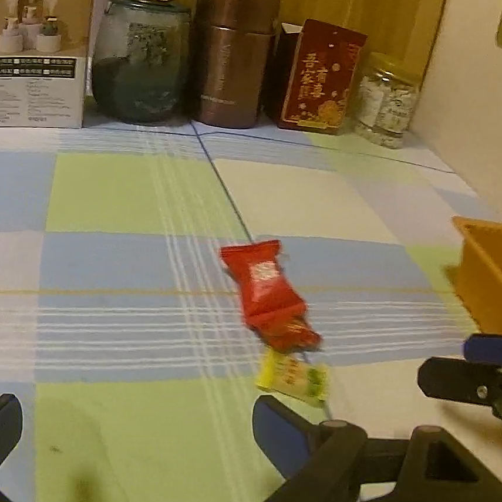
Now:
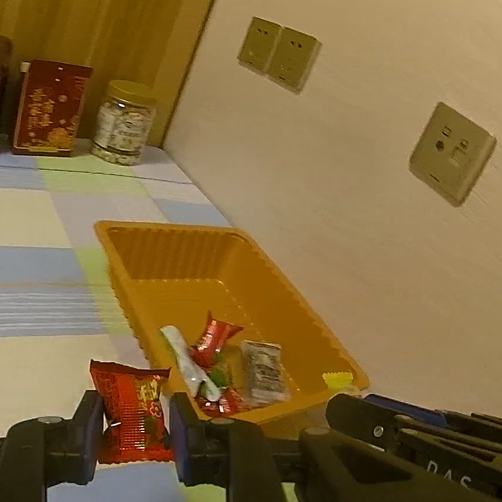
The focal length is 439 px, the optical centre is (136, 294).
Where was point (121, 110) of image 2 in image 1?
[387, 85]
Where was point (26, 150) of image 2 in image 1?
[294, 123]
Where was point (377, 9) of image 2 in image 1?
out of view
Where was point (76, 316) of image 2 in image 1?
[441, 331]
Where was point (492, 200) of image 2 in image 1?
out of view
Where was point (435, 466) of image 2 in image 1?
on the gripper
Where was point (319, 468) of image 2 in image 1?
on the gripper
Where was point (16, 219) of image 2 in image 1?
[328, 206]
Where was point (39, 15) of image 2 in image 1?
out of view
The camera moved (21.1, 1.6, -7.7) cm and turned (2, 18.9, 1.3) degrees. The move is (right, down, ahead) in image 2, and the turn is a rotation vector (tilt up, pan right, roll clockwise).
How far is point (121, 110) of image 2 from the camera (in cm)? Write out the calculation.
In image 1: (387, 85)
Lens distortion: too large to triangulate
Depth ≈ 71.6 cm
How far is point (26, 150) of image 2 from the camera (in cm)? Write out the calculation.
In image 1: (294, 123)
Lens distortion: too large to triangulate
Depth ≈ 69.8 cm
